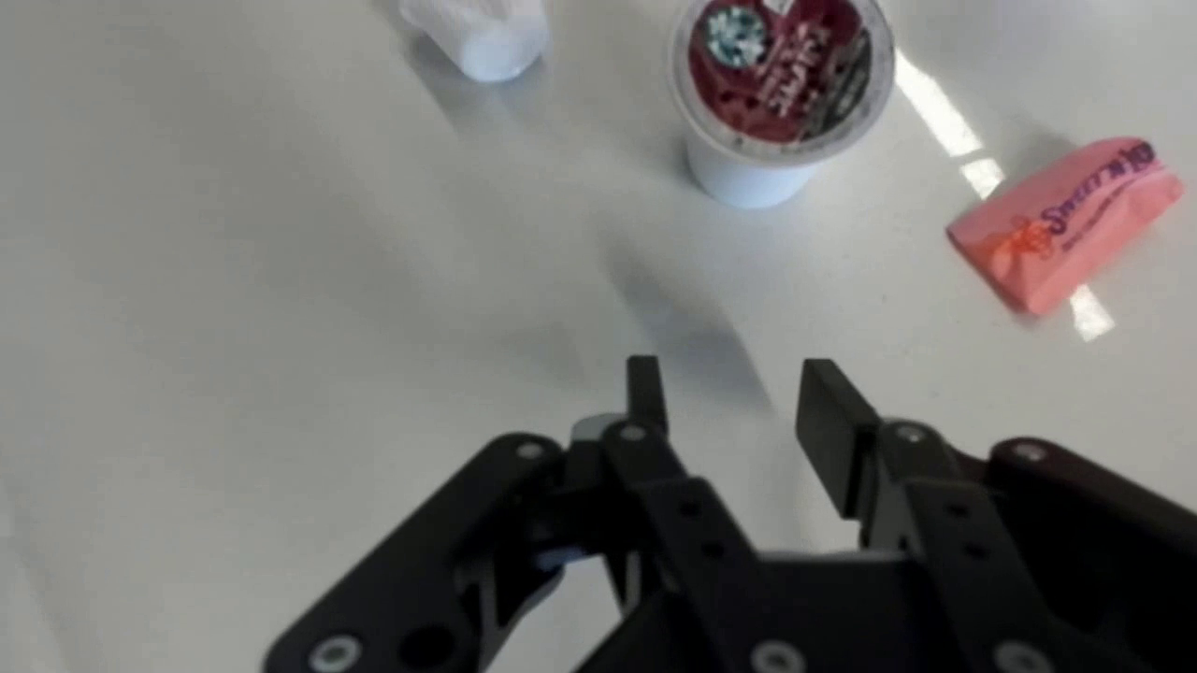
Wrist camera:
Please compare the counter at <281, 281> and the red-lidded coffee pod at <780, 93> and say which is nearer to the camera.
red-lidded coffee pod

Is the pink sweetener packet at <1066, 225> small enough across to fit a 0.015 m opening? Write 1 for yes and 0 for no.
0

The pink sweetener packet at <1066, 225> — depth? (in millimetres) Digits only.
179

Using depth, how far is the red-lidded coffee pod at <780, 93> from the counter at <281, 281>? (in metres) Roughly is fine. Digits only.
0.15

